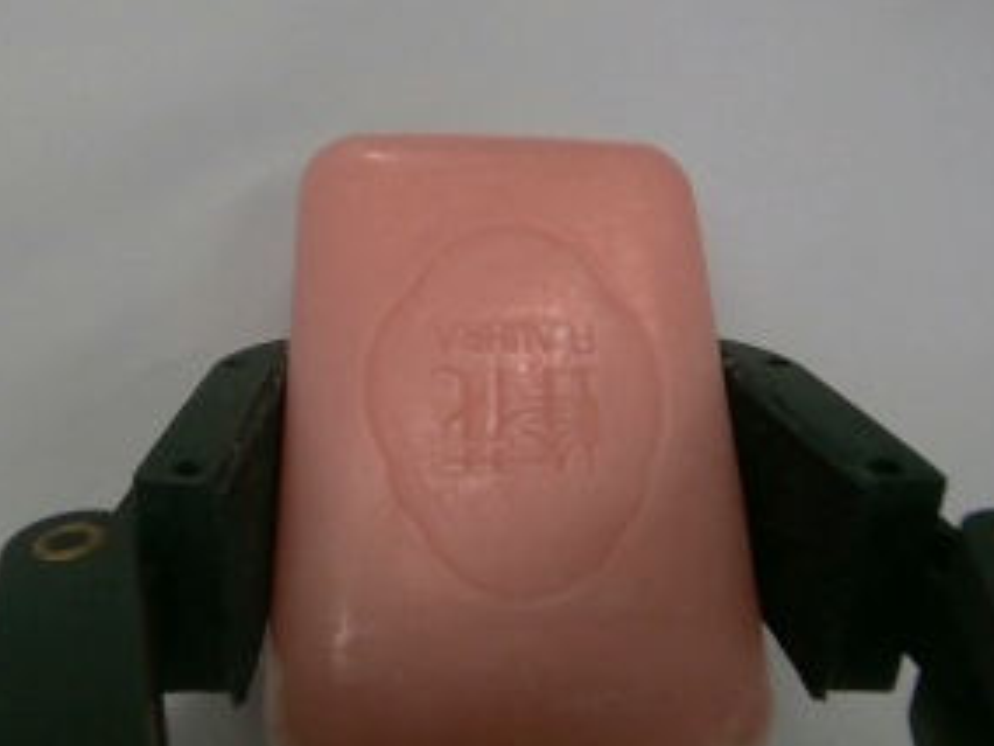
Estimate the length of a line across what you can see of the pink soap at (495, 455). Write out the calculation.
True size ≈ 4.9 cm
Edge pixels: (285, 455), (733, 455)
Size in pixels = 733 - 285 = 448 px
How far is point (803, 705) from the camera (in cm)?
9.7
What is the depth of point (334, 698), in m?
0.07
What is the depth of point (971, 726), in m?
0.06
